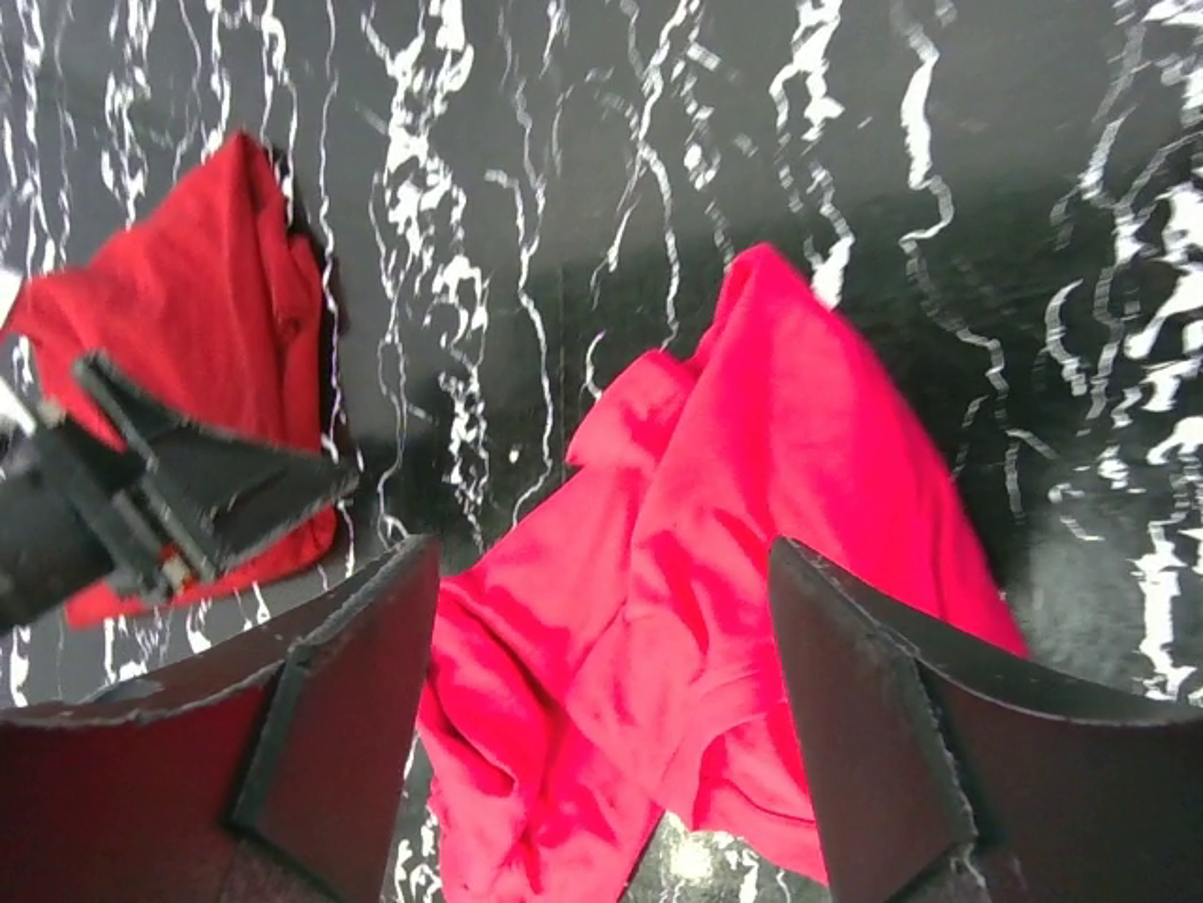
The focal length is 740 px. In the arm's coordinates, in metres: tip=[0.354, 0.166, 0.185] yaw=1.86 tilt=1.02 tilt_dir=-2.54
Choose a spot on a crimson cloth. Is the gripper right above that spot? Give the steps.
Crimson cloth: at (604, 695)
Spot straight below the gripper: (798, 530)
Error right in the image ≈ -0.078 m
Error up in the image ≈ -0.069 m
Image right, in the arm's axes = (cos(yaw), sin(yaw)) = (cos(1.86), sin(1.86)) = (-0.285, 0.958)
Image up, in the arm's axes = (-sin(yaw), cos(yaw)) = (-0.958, -0.285)
Move = error right * image right + error up * image up = -0.078 * (-0.285, 0.958) + (-0.069) * (-0.958, -0.285) = (0.088, -0.055) m
Target = tip + move = (0.354, 0.166) + (0.088, -0.055) = (0.442, 0.111) m
Length of the move = sqrt(0.088^2 + (-0.055)^2) = 0.104 m
Lined up (within 0.02 m)? 0.104 >= 0.02, so no
